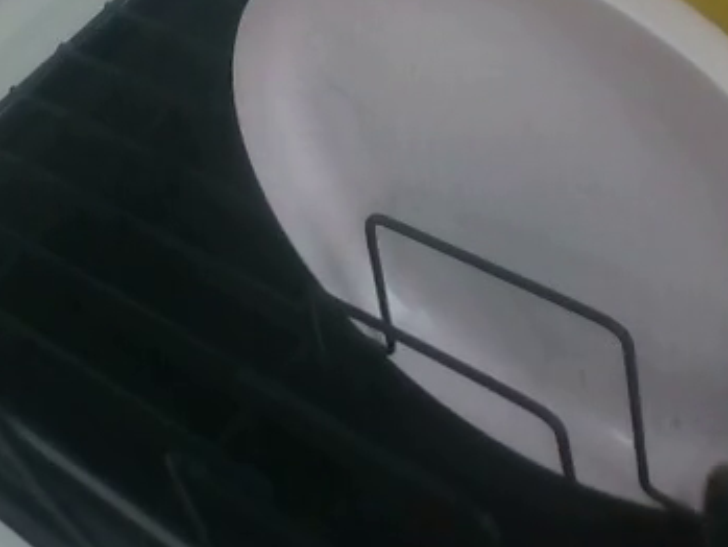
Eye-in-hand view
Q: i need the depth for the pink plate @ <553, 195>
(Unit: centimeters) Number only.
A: 32.4
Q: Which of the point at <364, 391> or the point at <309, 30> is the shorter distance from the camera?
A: point at <309, 30>
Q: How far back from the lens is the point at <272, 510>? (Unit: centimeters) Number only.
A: 38.7
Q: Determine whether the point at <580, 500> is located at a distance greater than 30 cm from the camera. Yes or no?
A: Yes.
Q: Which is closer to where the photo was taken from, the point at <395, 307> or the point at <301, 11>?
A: point at <301, 11>
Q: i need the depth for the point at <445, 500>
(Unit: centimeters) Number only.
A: 37.9
